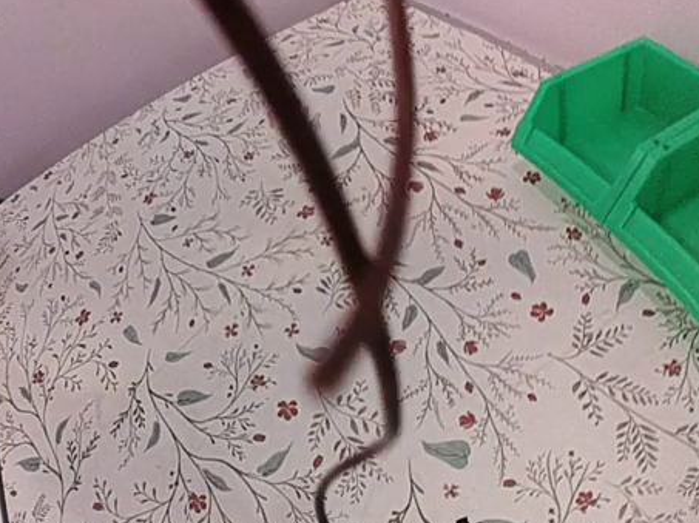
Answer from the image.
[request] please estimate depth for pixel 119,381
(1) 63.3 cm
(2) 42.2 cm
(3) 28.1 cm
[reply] 2
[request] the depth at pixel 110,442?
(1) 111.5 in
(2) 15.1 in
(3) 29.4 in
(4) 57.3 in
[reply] 2
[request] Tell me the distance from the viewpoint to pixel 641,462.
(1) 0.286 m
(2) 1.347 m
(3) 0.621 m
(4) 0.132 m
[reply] 1
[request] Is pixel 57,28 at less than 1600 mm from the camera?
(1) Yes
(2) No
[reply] 1
